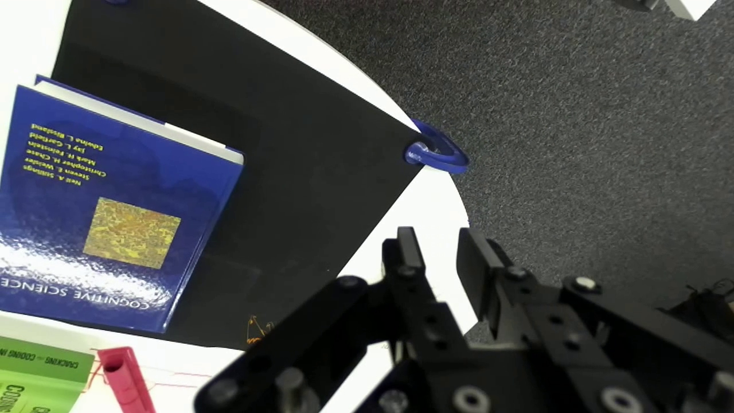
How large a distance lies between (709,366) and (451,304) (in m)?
0.55

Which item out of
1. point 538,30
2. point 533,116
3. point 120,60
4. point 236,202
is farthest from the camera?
point 533,116

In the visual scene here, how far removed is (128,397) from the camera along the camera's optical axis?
580 millimetres

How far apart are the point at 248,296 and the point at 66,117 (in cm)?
31.0

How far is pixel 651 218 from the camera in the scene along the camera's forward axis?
1.89 m

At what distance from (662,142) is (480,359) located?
1960 mm

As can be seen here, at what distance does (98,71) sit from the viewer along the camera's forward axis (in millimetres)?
347

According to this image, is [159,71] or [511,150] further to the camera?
[511,150]

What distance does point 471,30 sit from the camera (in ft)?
3.77

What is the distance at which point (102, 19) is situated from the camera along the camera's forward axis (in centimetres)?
32.6

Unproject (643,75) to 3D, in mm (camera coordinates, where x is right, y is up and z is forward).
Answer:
(993, 459, 1381)

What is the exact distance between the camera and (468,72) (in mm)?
1222

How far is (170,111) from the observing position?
14.94 inches

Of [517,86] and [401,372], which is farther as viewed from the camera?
[517,86]

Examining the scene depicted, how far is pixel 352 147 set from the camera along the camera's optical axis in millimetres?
451

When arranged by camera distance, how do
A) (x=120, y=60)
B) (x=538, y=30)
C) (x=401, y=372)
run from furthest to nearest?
1. (x=538, y=30)
2. (x=120, y=60)
3. (x=401, y=372)

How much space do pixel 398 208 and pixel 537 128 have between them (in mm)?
1100

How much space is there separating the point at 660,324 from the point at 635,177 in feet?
6.37

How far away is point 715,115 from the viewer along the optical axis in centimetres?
157.7

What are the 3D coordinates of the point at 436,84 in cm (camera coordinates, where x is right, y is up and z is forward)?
(23.3, 37.9, 122.1)

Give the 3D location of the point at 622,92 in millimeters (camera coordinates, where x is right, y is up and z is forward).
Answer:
(934, 405, 1404)

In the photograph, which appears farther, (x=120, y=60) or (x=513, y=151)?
(x=513, y=151)

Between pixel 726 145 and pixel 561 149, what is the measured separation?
2.787ft
